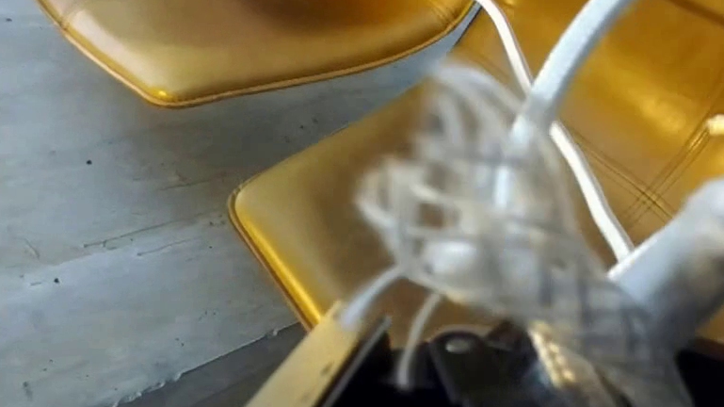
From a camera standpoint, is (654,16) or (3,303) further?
(3,303)

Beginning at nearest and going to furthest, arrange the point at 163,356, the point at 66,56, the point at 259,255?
1. the point at 259,255
2. the point at 163,356
3. the point at 66,56

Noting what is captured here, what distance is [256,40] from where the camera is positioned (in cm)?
56.0

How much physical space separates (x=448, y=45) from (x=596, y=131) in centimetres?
15.2

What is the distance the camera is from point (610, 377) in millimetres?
126

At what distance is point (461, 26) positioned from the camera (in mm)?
598

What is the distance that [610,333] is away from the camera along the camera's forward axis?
0.416 feet

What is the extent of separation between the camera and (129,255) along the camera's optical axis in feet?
2.174

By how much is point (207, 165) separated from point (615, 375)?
68.8 cm

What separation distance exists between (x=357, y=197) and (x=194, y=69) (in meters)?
0.156

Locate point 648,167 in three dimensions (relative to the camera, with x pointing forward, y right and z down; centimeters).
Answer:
(51.6, 22.1, -2.8)

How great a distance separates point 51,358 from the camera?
568 millimetres

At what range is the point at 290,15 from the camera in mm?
601

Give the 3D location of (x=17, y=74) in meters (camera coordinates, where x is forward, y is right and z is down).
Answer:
(0.780, -0.359, -0.134)

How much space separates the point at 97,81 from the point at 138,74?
31.9cm

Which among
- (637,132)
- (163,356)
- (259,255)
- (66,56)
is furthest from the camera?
(66,56)

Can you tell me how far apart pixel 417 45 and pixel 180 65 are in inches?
7.48

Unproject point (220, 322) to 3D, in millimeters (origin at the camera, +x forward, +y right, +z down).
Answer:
(646, -128, 110)

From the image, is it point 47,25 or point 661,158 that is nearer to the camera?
point 661,158

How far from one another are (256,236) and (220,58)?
0.153 meters

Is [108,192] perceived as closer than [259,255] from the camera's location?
No

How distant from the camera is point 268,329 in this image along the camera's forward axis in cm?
66.0

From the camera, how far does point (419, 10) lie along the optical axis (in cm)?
59.5
